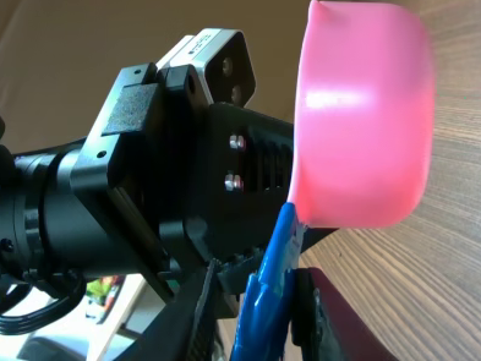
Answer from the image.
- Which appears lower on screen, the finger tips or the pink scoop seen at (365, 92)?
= The finger tips
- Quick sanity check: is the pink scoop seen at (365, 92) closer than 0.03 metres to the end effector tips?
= Nope
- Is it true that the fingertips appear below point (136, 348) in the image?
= Nope
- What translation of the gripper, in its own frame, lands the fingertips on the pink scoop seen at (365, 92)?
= Right by 0.027 metres / up by 0.040 metres / forward by 0.027 metres
